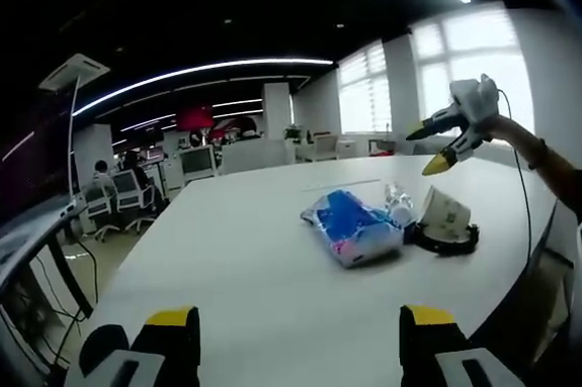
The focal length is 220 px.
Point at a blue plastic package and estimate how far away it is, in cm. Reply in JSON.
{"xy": [359, 233], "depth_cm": 26.4}
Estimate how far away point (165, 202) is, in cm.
298.9
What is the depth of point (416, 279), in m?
0.231
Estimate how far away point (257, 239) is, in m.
0.372
